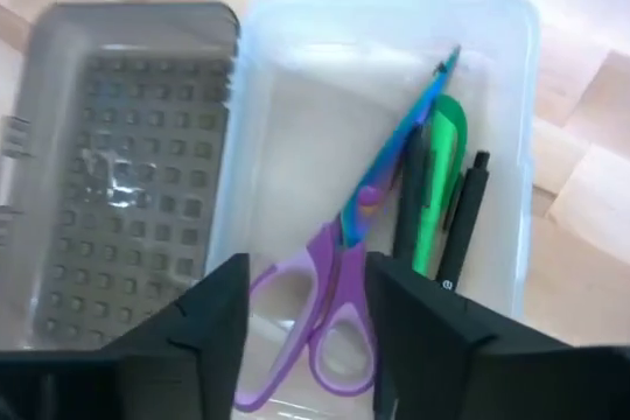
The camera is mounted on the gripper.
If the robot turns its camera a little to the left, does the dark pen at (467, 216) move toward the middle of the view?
no

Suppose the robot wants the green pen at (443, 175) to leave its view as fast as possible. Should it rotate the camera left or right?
left

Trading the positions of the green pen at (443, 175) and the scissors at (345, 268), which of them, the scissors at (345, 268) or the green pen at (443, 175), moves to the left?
the green pen

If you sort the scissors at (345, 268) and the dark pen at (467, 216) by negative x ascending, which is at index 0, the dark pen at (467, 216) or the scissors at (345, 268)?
the dark pen

